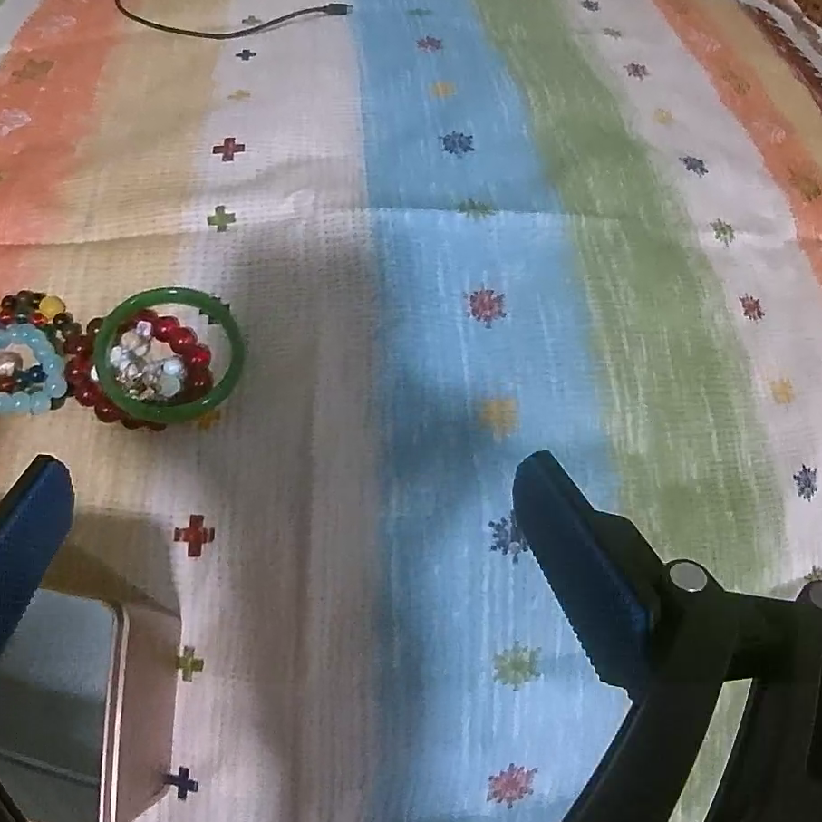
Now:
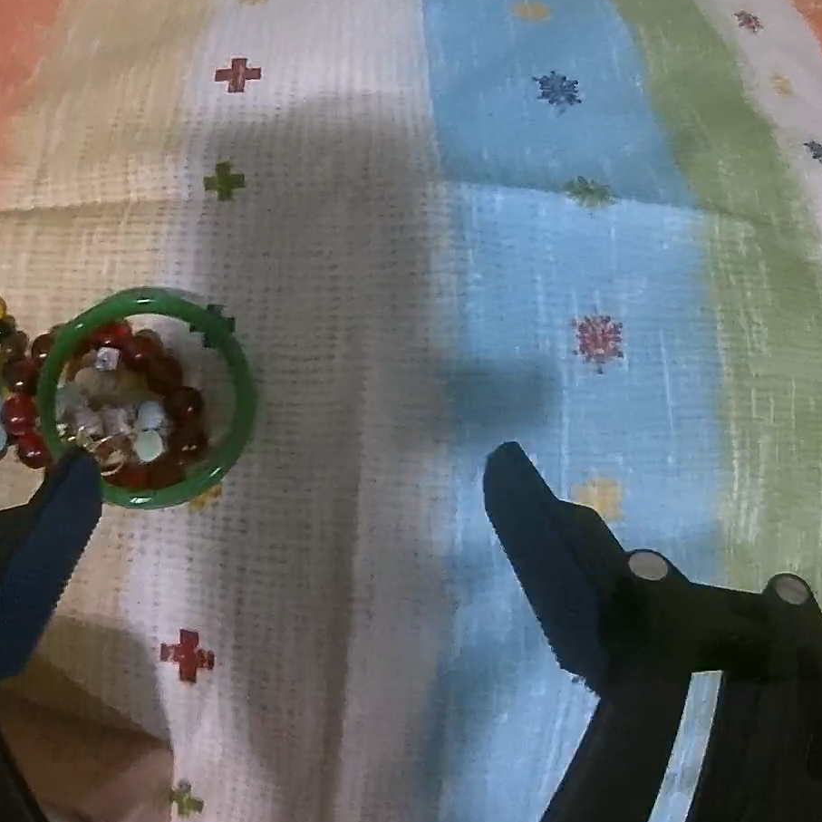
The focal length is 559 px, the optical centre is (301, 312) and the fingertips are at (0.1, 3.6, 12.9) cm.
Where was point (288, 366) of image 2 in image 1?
[266, 330]
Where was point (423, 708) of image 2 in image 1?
[374, 567]
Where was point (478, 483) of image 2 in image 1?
[401, 397]
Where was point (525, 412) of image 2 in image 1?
[432, 351]
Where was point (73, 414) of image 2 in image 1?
[118, 367]
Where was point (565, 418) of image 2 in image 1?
[464, 356]
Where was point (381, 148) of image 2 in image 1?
[328, 191]
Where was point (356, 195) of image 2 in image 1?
[309, 220]
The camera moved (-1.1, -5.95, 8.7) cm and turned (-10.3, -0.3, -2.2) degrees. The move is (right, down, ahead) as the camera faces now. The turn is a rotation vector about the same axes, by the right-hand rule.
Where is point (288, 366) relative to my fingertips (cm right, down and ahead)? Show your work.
Match in image 1: (266, 330)
Lens distortion: small
Without the rotation = (266, 330) rotated by (10.3, 0.3, 2.2) degrees = (270, 228)
Disparity in y = 228 - 366 = -138 px
Pixels from centre = 228 - 312 = -84 px
Depth = (focal length * move down - pixels from centre * move ahead) / disparity = (559 * (-5.95) - (-84) * 8.7) / (-138) = (-3326.05 - (-730.8)) / (-138) = -2595.25 / (-138) = 18.8 cm
Right of the camera = (x - centre x) * depth / focal length = (288 - 301) * 18.8 / 559 = -0.4 cm
Down from the camera = (y - centre y) * depth / focal length = (366 - 312) * 18.8 / 559 = 1.8 cm
From the fingertips = (right, down, depth) - fingertips = (-0.4, 1.8, 18.8) - (0.1, 3.6, 12.9) = (-0.5, -1.8, 5.9) cm
Between the fingers? no
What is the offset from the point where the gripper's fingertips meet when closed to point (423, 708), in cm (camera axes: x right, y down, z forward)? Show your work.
Match in image 1: (374, 567)
Lens distortion: too large to triangulate
Depth: about 14.1 cm
Right of the camera: about 3.9 cm
Down from the camera: about 12.5 cm
From the fingertips = (right, down, depth) - fingertips = (3.9, 12.5, 14.1) - (0.1, 3.6, 12.9) = (3.8, 8.9, 1.2) cm
Between the fingers? no
